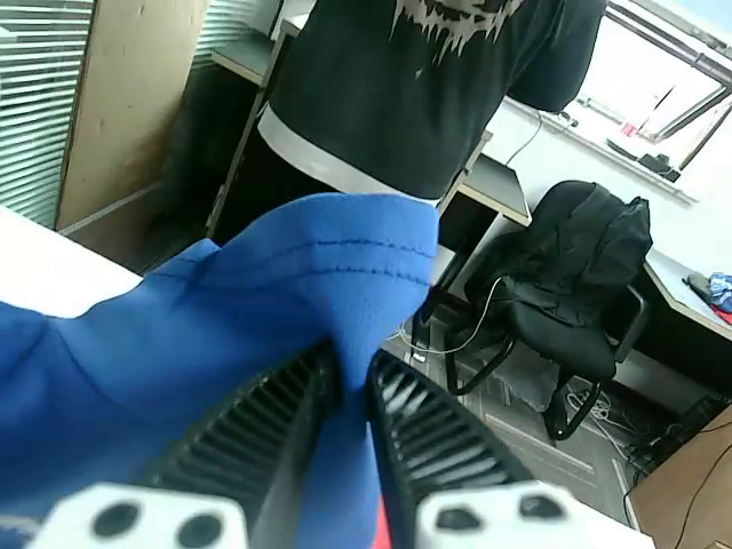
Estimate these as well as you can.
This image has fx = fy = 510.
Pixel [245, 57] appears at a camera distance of 86in.
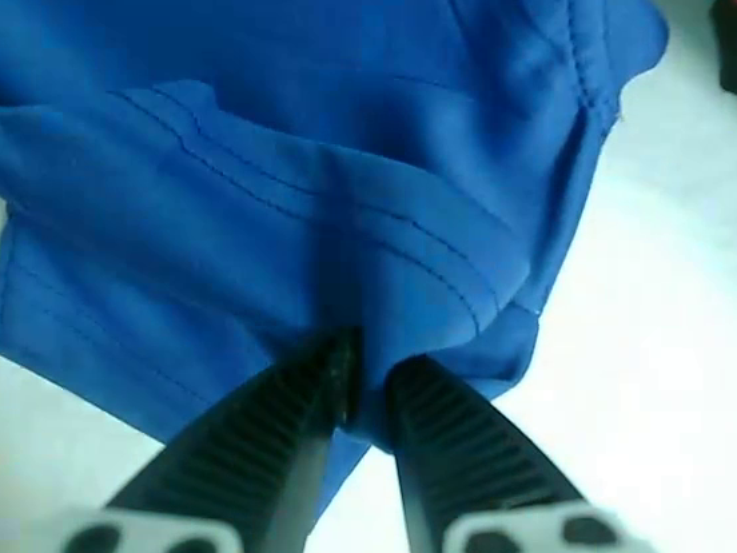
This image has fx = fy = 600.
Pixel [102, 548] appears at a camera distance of 3in.
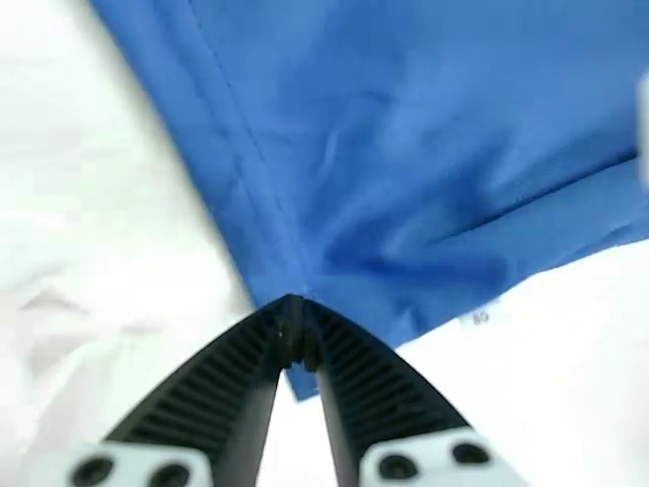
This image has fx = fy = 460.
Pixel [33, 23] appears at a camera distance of 5in.
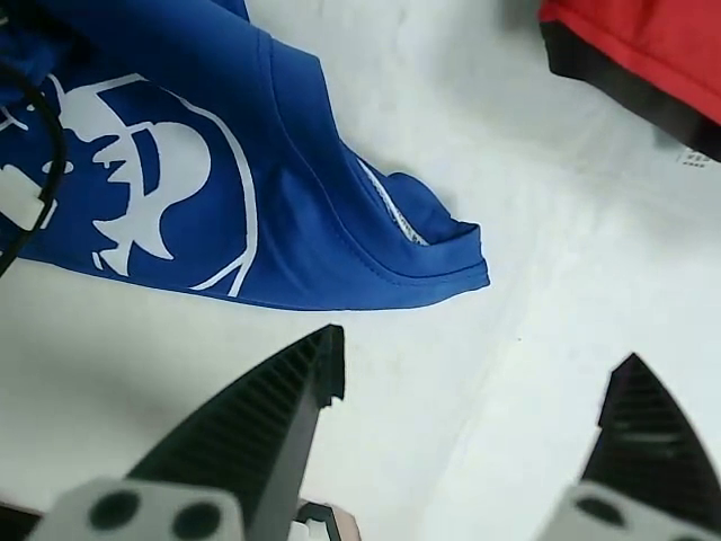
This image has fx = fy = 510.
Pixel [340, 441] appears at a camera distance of 10in.
